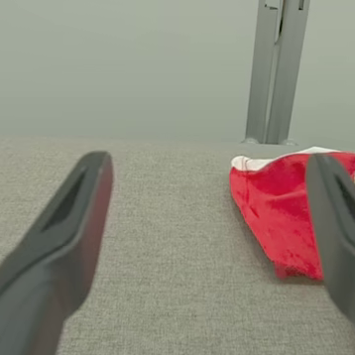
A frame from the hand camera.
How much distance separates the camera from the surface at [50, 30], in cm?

about 77.0 cm

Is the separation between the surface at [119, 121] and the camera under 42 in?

yes

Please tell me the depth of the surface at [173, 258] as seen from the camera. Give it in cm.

about 34.3 cm

